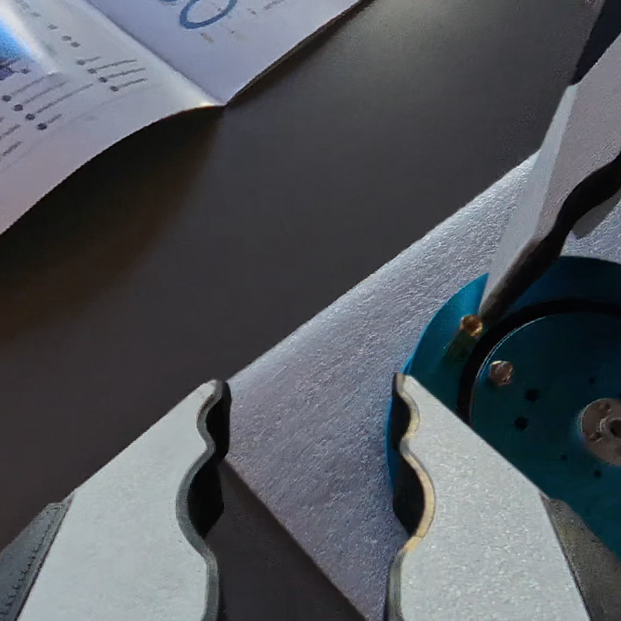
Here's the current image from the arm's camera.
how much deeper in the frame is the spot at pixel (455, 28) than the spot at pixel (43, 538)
212 millimetres
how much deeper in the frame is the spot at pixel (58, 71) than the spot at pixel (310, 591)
80 millimetres
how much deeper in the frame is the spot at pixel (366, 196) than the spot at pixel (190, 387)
50 millimetres
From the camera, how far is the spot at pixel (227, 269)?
208 millimetres
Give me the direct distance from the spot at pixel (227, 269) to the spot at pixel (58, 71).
96 millimetres
